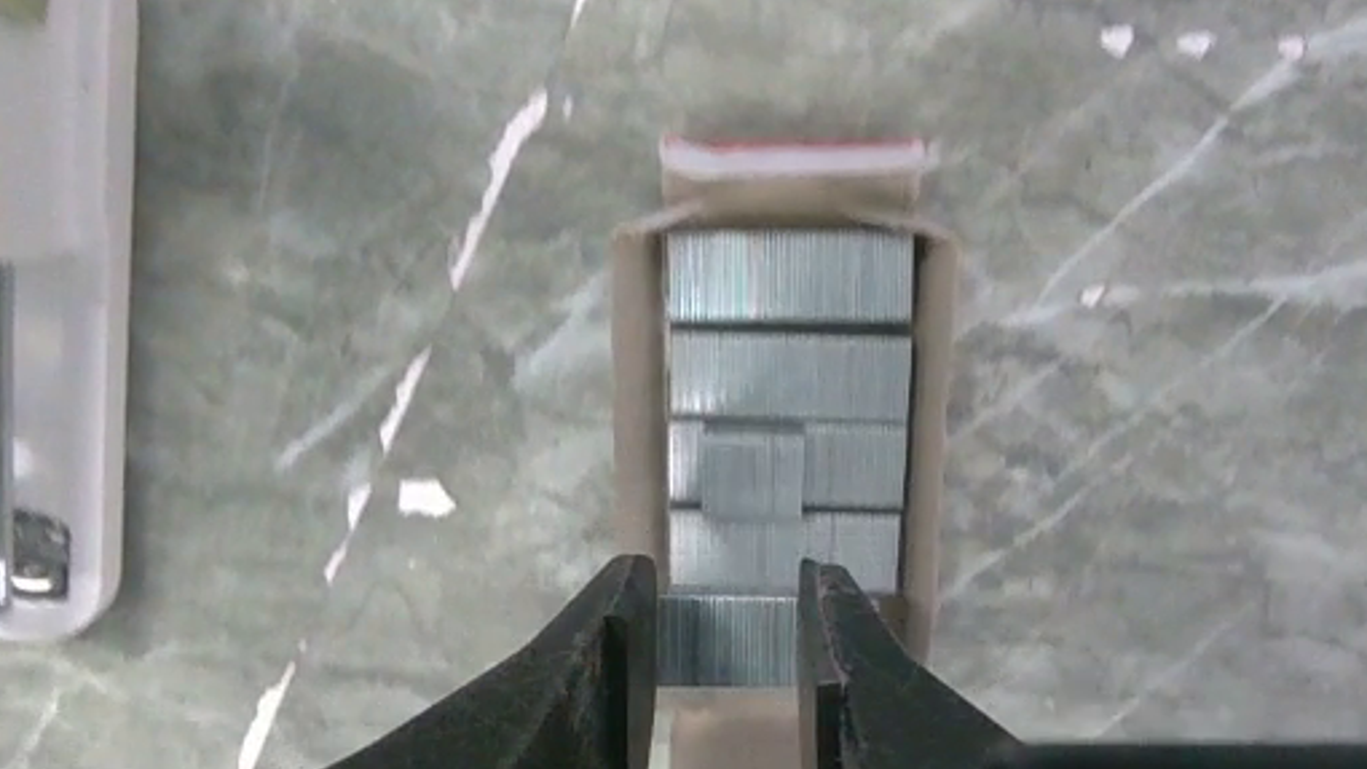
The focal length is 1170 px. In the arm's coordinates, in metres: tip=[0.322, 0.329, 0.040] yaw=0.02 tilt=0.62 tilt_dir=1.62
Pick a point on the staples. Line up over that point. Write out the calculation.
Staples: at (789, 379)
Where the gripper would land: (740, 527)
Gap right in the image ~ 0.007 m
Gap up in the image ~ 0.022 m
Image right, in the arm's axes = (cos(yaw), sin(yaw)) = (cos(0.02), sin(0.02)) = (1.000, 0.020)
Image up, in the arm's axes = (-sin(yaw), cos(yaw)) = (-0.020, 1.000)
Move = gap right * image right + gap up * image up = 0.007 * (1.000, 0.020) + 0.022 * (-0.020, 1.000) = (0.007, 0.022) m
New position = tip + move = (0.322, 0.329) + (0.007, 0.022) = (0.329, 0.351) m
Distance to move = sqrt(0.007**2 + 0.022**2) = 0.023 m
Lined up already (within 0.02 m)? 0.023 >= 0.02, so no
